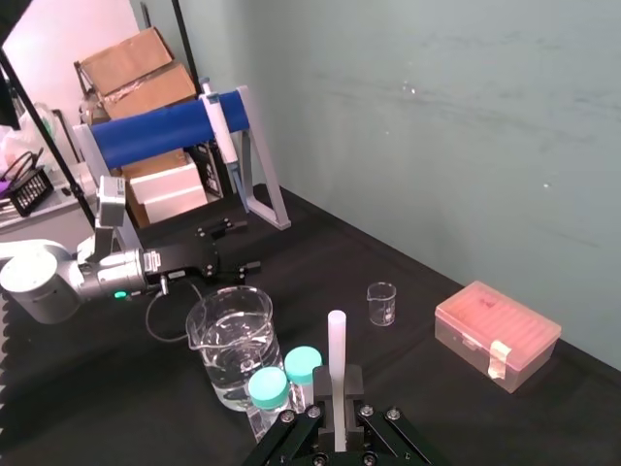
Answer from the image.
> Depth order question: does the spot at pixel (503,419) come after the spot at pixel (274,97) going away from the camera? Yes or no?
no
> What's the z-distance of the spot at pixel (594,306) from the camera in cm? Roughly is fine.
72
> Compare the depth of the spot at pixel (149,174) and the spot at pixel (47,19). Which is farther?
spot at pixel (47,19)
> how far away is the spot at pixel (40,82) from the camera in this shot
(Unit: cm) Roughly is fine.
220
